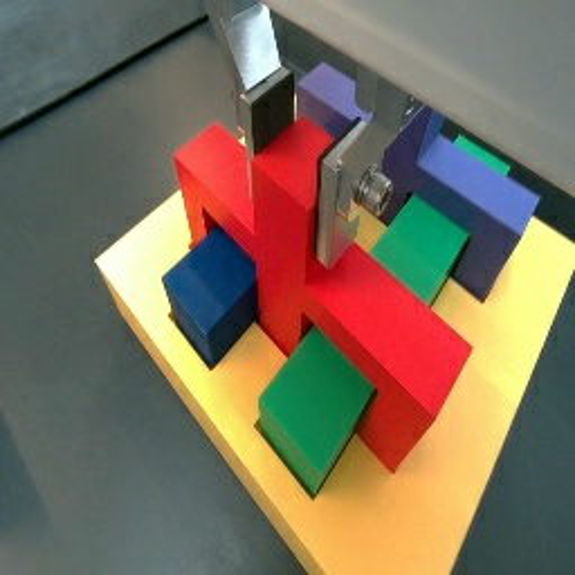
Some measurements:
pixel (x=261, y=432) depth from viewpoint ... 18.3 cm.
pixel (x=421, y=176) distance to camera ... 20.8 cm.
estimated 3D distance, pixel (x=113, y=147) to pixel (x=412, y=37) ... 35.6 cm.
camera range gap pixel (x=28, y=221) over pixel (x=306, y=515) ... 14.5 cm.
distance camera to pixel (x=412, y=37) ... 6.1 cm.
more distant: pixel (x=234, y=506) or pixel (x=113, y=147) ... Pixel (x=113, y=147).
